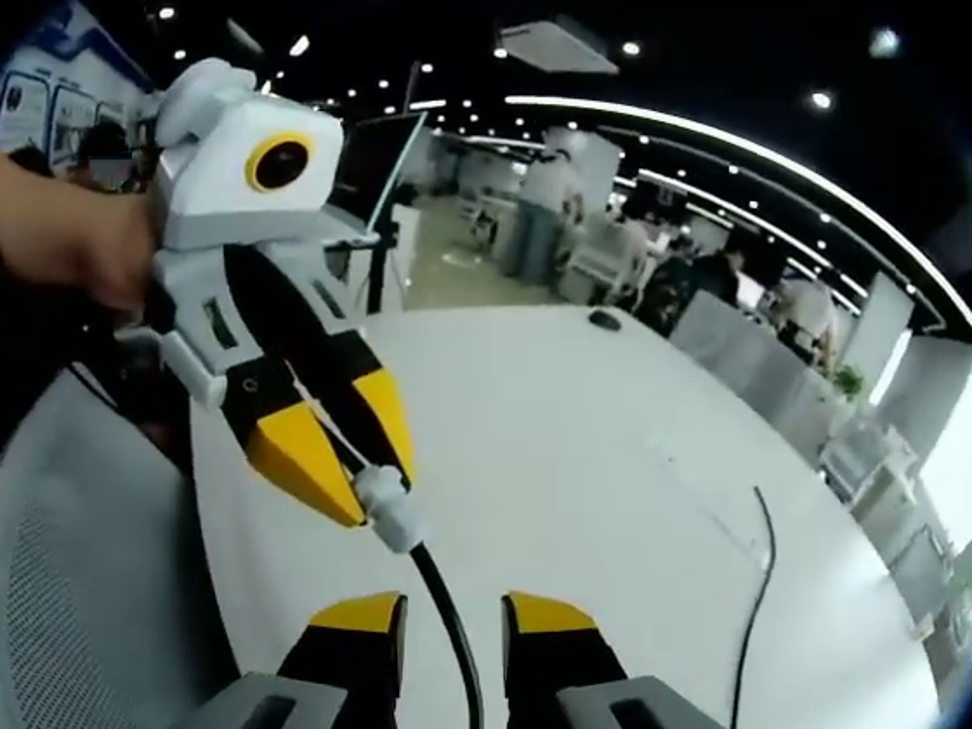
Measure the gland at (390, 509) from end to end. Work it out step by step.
Physical size ≈ 3.3 cm
Edges: (364, 466), (414, 547)
Size in pixels = sqrt((414 - 364)^2 + (547 - 466)^2) = 95 px
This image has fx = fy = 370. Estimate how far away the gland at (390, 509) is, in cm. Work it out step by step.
Depth = focal length * physical size / size in pixels = 370 * 3.3 / 95 = 12.9 cm
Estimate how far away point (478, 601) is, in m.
0.280
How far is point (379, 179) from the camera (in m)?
0.523
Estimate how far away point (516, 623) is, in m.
0.080
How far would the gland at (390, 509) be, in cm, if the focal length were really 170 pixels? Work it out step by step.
Depth = focal length * physical size / size in pixels = 170 * 3.3 / 95 = 5.9 cm
